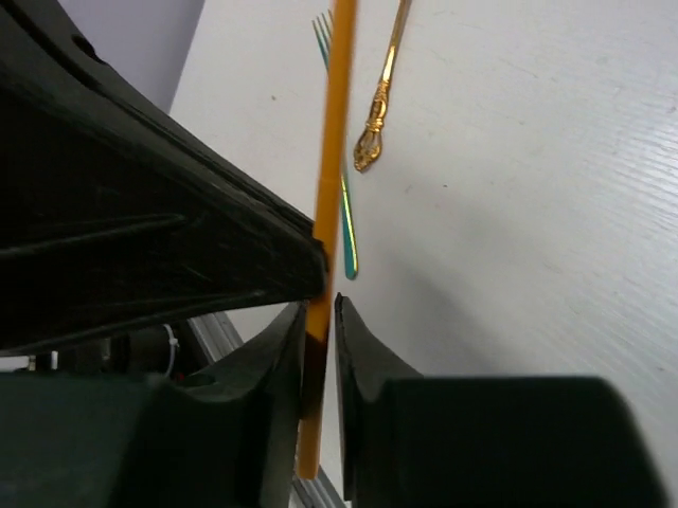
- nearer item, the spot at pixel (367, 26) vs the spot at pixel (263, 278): the spot at pixel (263, 278)
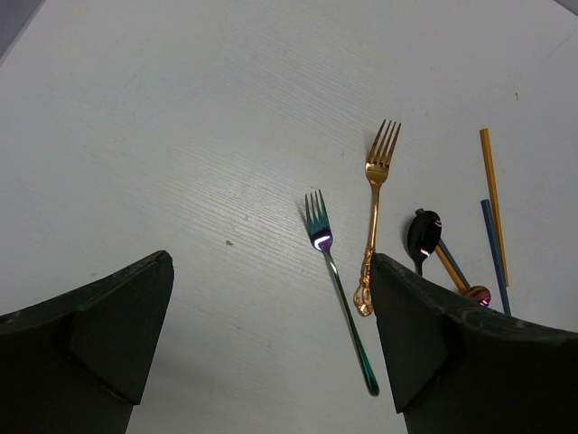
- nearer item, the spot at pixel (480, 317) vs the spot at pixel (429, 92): the spot at pixel (480, 317)
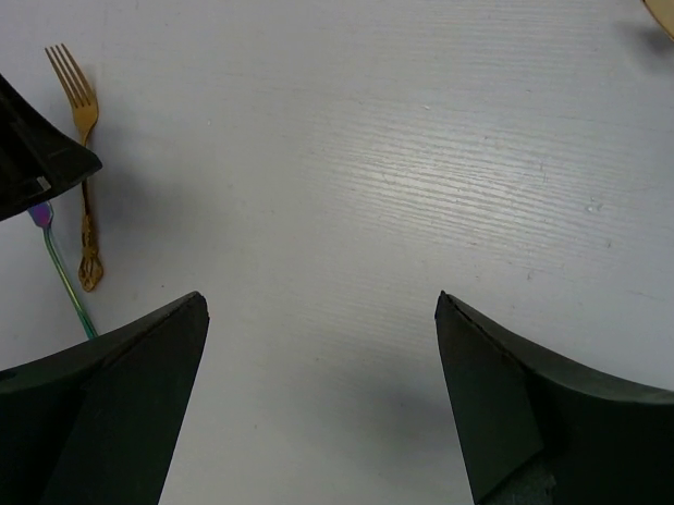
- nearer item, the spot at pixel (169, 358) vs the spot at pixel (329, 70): the spot at pixel (169, 358)
